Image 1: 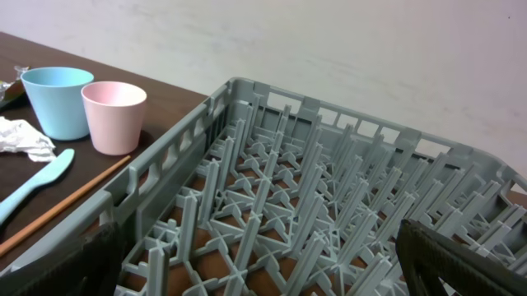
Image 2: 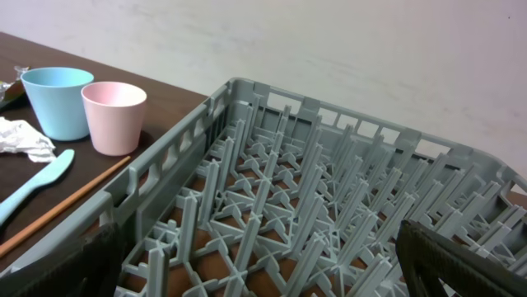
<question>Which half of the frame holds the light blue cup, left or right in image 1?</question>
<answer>left</answer>
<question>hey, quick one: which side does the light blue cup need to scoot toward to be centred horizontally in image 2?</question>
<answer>right</answer>
